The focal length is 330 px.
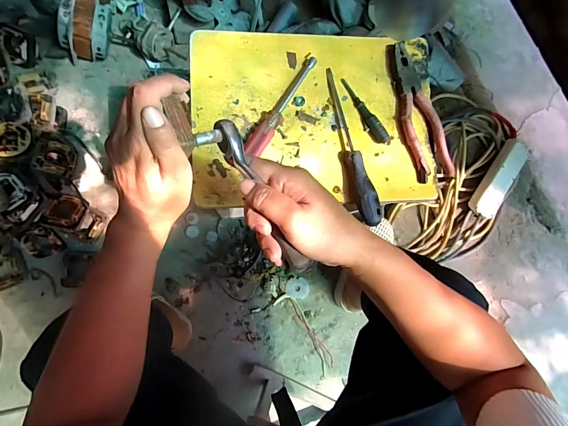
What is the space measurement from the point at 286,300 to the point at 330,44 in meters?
0.600

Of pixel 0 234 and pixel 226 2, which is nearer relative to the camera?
pixel 0 234

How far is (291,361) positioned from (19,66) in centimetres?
96.7

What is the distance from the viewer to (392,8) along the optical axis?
0.804 metres

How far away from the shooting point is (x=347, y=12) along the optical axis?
0.840 m

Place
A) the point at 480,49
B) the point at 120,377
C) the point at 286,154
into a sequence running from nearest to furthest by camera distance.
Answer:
the point at 120,377 → the point at 286,154 → the point at 480,49

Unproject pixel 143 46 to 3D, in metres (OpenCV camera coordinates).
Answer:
(-0.336, -0.398, 0.800)

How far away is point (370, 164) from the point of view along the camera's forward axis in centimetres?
45.9

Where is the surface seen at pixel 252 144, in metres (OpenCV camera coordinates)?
(-0.040, -0.085, 0.416)

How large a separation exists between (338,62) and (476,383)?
1.356 feet

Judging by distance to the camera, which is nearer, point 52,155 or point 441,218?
point 52,155

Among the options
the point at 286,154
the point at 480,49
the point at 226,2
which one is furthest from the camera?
the point at 480,49

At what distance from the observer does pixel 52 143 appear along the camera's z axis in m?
0.762

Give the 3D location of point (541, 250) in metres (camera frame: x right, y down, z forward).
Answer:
(0.732, 0.107, 0.948)

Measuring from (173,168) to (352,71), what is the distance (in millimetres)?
310

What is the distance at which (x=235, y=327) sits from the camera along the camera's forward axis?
823 millimetres

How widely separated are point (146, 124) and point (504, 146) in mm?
982

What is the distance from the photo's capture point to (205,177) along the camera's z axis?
426mm

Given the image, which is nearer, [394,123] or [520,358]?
[520,358]

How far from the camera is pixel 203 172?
1.401 ft

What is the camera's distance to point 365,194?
42.5 centimetres

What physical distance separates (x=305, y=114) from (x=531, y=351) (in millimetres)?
928

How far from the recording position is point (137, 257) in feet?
1.013
